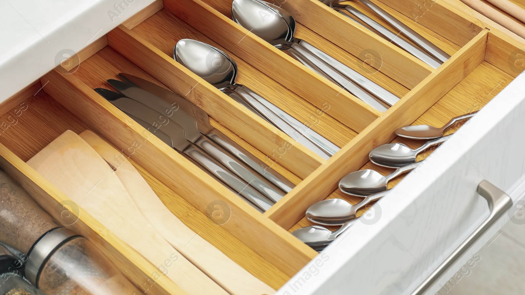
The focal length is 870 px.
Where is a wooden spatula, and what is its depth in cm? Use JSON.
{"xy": [127, 221], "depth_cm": 72.9}
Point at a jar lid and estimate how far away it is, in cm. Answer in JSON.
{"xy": [45, 251], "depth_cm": 67.5}
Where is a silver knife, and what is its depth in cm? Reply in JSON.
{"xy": [186, 145], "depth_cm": 78.7}
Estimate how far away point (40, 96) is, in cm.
82.8
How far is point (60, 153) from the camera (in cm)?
76.9
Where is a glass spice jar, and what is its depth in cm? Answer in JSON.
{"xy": [83, 279], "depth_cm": 67.6}
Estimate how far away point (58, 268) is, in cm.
67.5
